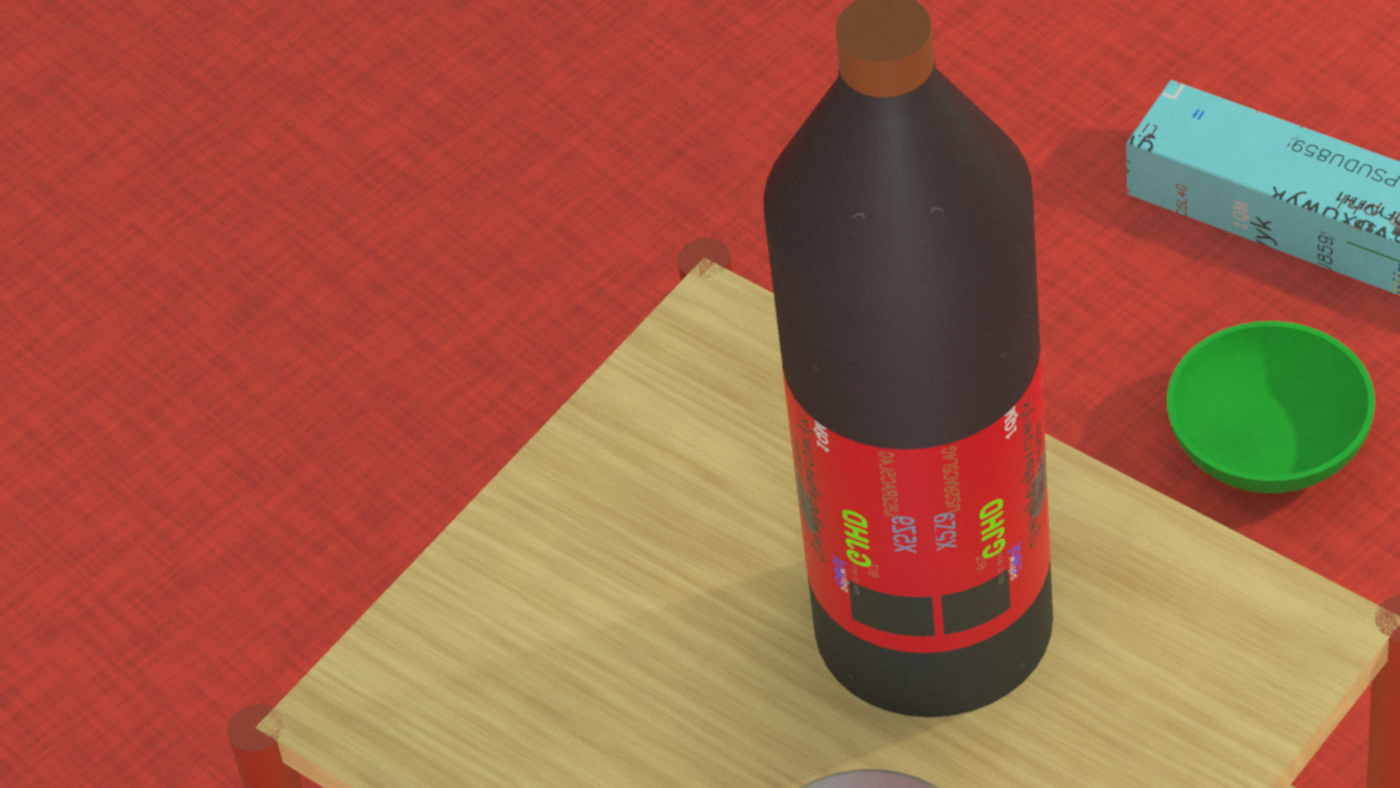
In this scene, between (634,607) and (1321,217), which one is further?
(1321,217)

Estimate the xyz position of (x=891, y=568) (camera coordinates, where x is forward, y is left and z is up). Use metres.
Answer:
(1.480, -0.066, -0.060)

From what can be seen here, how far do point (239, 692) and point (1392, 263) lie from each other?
579 mm

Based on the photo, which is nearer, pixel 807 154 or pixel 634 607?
pixel 807 154

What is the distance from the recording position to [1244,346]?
2.01 metres

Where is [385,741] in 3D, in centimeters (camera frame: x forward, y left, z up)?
(156.2, 11.5, -12.7)

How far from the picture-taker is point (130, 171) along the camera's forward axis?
2176mm

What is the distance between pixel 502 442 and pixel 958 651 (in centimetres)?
55.9

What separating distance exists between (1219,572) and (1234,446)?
1.388 ft

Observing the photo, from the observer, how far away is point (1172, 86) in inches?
82.46

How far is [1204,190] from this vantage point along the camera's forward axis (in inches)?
81.44

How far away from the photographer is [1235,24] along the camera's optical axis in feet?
7.12

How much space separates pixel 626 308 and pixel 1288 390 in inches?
12.75

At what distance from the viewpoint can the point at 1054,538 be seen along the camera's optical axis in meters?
1.59

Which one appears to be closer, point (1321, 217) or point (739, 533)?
point (739, 533)

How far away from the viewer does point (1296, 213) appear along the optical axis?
6.704ft

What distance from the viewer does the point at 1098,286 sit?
206.8 cm
